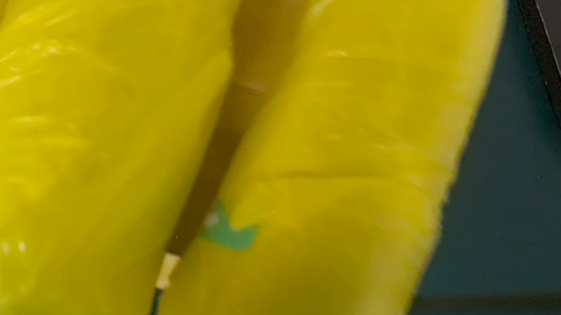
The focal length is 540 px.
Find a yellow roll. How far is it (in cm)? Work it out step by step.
Position in the image: (71, 154)
Edges: (1, 26), (218, 107)
Size in the image = sqrt((218 - 1)**2 + (107 - 26)**2) = 232 px
Actual size ~ 5.2 cm
Distance = focal length * actual size / size in the image = 540 * 5.2 / 232 = 12.1 cm
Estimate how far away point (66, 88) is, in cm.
11.7
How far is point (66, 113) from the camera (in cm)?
11.5
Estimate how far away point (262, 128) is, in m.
0.141
